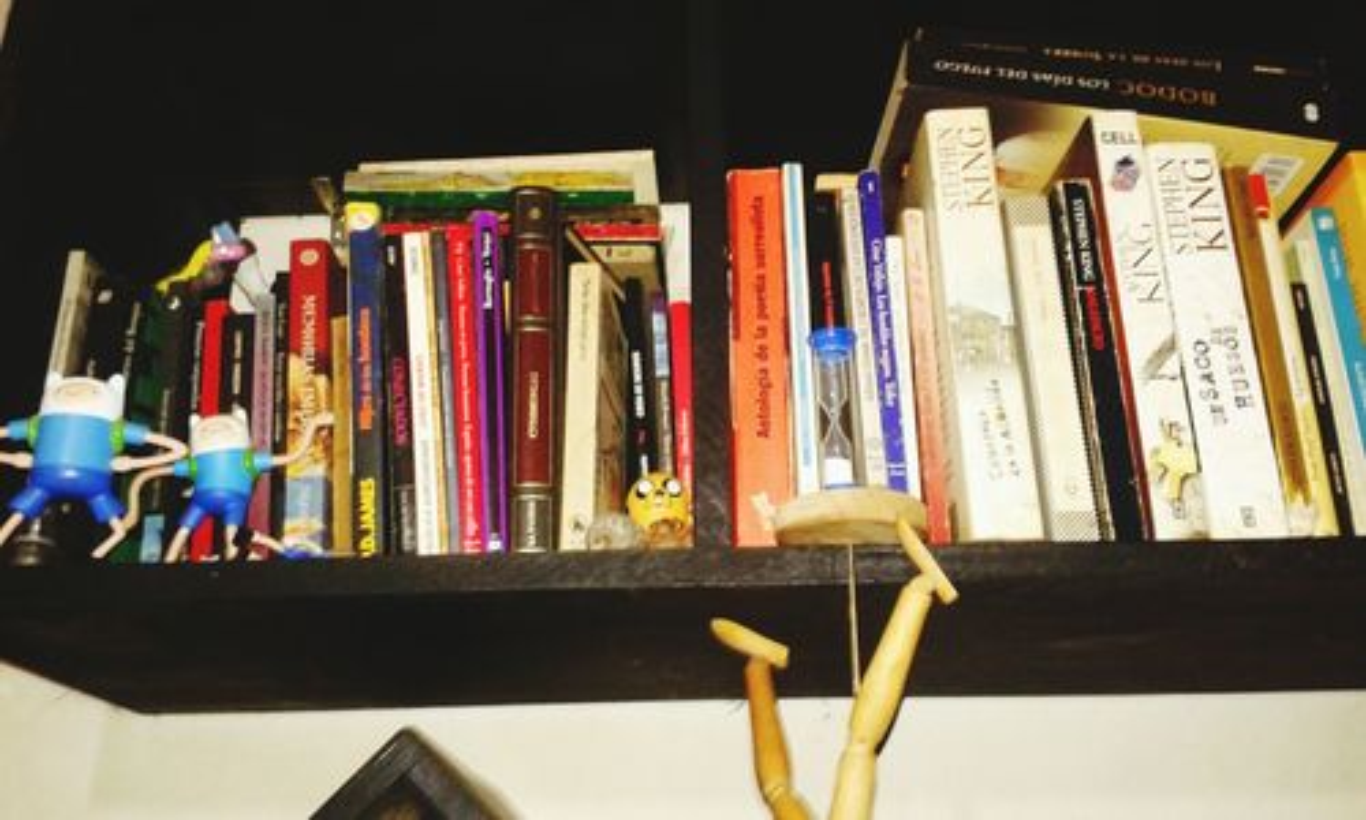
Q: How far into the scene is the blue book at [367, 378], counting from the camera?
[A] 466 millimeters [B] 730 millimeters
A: [B] 730 millimeters
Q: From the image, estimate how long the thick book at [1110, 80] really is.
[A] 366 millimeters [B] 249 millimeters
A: [B] 249 millimeters
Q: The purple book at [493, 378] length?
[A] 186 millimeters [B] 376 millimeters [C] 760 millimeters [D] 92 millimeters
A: [A] 186 millimeters
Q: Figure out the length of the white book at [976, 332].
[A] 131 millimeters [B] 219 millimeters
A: [B] 219 millimeters
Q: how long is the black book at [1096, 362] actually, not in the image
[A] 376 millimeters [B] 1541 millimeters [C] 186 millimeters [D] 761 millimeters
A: [C] 186 millimeters
